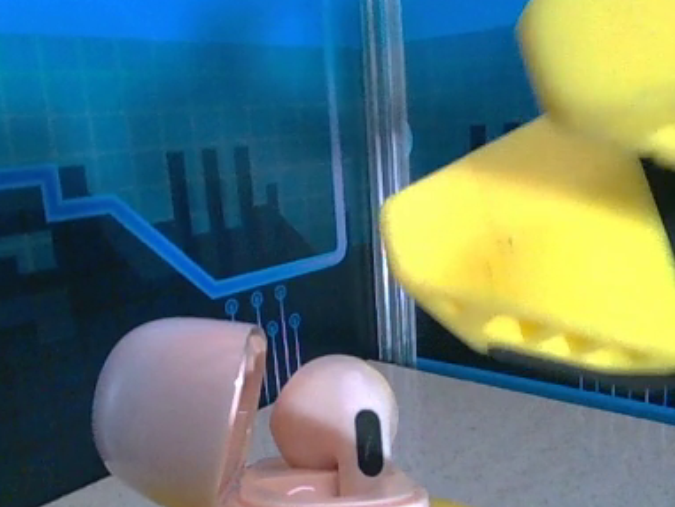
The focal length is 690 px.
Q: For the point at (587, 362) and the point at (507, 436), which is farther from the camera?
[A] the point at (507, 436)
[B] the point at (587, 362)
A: A
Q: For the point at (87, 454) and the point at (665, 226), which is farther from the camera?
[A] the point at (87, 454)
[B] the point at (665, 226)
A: A
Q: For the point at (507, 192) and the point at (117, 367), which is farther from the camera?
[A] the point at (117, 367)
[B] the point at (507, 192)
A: B
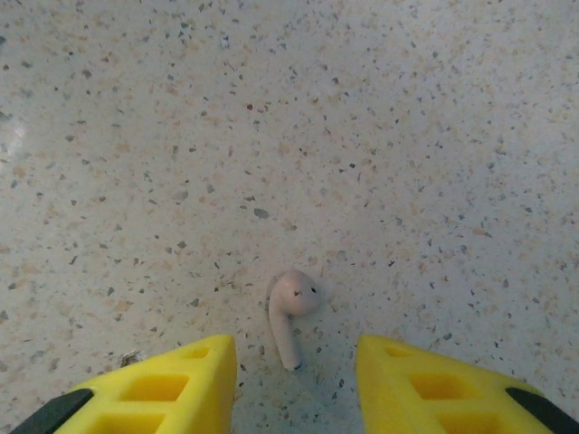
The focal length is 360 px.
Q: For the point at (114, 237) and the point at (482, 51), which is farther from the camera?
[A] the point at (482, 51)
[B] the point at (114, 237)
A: A
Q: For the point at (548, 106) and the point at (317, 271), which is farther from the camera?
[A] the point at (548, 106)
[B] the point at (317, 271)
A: A
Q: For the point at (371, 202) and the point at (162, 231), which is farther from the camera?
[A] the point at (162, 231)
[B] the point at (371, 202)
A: B
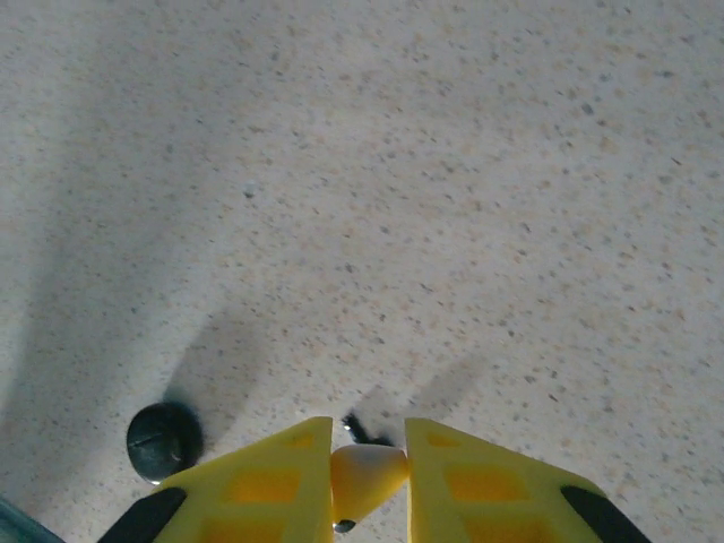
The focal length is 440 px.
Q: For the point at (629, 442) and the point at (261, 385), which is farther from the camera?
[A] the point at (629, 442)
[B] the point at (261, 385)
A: B
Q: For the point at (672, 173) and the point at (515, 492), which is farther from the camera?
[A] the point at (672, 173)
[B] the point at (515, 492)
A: A
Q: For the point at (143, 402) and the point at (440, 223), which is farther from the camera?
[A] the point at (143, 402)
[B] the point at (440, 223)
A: A
